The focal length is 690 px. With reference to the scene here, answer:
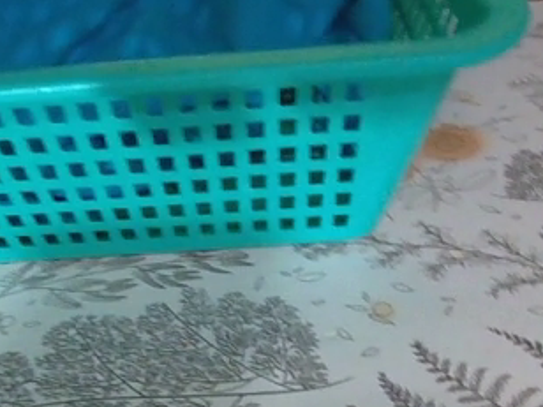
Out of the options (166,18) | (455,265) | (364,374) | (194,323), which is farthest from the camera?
(166,18)

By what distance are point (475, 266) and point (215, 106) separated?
12.9cm

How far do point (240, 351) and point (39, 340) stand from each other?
79 millimetres

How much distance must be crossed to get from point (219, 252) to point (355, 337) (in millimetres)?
71

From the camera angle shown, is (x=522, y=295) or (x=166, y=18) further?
(x=166, y=18)

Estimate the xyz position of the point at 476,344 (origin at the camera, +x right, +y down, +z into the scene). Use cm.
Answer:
(7.4, 5.2, 25.2)

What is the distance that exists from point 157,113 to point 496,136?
19.3 cm

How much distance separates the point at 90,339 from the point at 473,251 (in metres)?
0.159

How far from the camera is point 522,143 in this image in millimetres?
345

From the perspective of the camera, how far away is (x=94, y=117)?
0.223 m

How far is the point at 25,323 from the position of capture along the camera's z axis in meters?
0.265

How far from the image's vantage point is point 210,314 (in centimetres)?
26.7

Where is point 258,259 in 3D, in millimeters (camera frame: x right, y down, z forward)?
(-6, 24, 289)

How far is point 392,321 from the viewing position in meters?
0.261

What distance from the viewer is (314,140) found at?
0.780ft

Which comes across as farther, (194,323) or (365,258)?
(365,258)

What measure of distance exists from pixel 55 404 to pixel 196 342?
0.184 ft

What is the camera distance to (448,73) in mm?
221

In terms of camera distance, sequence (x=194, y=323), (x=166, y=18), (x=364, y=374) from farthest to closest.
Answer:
1. (x=166, y=18)
2. (x=194, y=323)
3. (x=364, y=374)

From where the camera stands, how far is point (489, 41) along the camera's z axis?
0.669ft

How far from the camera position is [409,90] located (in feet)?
0.726

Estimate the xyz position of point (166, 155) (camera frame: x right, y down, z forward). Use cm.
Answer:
(-3.6, -1.6, 23.7)
